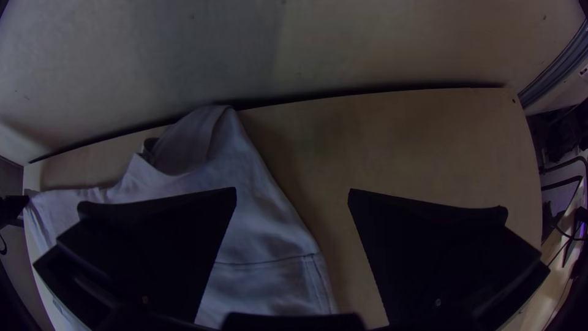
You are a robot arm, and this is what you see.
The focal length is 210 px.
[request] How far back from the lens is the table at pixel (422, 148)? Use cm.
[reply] 15.0 cm
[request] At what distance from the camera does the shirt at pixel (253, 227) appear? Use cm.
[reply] 13.9 cm
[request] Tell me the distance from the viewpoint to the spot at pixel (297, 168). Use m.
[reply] 0.154 m
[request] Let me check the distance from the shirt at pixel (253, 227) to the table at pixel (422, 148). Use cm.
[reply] 14.6 cm
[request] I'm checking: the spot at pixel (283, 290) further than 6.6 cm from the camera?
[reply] yes
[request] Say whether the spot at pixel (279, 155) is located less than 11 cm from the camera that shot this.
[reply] no
